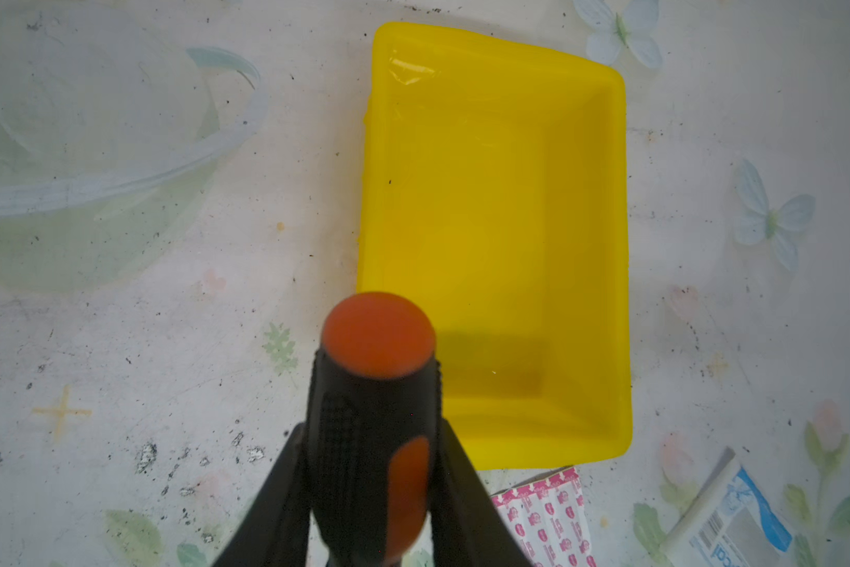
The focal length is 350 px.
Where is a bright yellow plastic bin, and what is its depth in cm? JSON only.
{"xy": [493, 221], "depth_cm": 29.1}
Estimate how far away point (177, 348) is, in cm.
24.0
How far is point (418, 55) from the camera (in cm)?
22.5
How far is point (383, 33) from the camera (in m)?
0.211
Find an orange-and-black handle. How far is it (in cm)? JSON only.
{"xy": [361, 483], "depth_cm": 6.6}
